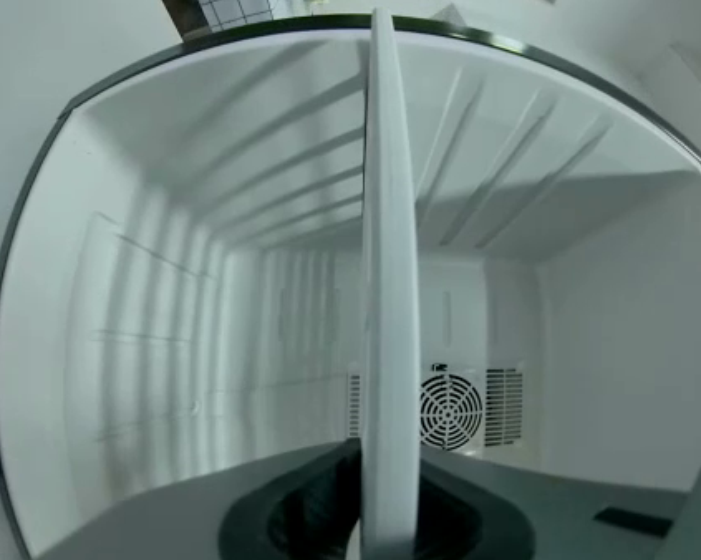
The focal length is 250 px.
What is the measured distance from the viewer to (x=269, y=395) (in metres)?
0.233

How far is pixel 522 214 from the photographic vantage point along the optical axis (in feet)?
0.599

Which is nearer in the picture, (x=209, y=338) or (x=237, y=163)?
(x=237, y=163)

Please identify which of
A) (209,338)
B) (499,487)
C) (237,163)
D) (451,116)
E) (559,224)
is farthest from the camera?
(209,338)

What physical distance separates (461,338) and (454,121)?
205mm

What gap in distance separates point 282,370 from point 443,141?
23.7 centimetres

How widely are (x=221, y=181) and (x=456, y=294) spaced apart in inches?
9.50

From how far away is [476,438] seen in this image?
0.695ft

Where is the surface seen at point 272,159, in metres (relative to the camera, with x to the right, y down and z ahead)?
(-0.048, -0.075, 0.149)

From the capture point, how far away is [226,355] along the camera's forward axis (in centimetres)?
24.2

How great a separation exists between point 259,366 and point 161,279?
0.126 meters

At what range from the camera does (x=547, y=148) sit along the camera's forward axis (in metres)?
0.118

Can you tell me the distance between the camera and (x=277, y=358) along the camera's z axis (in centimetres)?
24.3

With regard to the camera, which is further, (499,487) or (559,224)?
(559,224)

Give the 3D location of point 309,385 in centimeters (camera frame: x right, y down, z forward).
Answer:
(-4.3, 10.5, 23.5)

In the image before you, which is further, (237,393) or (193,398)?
(237,393)

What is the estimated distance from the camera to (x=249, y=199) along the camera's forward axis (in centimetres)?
18.6

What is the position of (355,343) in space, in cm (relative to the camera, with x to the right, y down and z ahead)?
(0.5, 6.4, 24.6)

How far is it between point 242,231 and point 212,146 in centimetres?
10.5

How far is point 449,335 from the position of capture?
0.247m

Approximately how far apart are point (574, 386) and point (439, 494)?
0.245 metres

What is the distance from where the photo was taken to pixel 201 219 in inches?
8.12

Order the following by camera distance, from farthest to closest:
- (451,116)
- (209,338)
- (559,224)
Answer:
1. (209,338)
2. (559,224)
3. (451,116)
